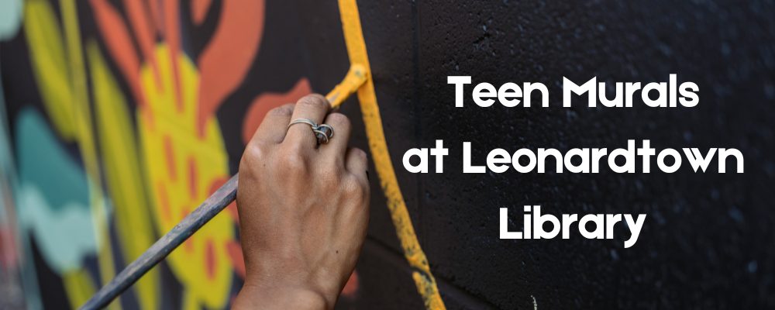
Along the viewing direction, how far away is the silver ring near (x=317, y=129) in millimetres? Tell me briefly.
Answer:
Estimated at 632 mm.
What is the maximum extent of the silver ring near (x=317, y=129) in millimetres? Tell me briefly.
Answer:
23 mm end to end.
